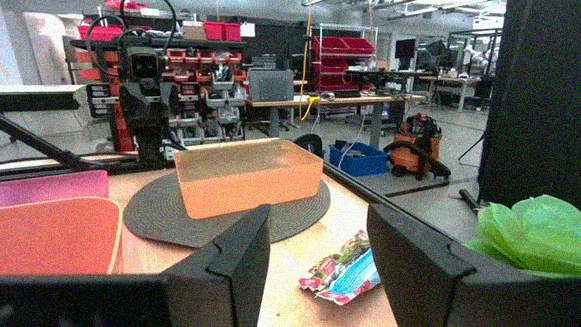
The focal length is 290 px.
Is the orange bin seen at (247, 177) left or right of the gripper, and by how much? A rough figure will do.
82 mm to the left
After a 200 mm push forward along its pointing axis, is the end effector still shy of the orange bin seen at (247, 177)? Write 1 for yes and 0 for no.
1
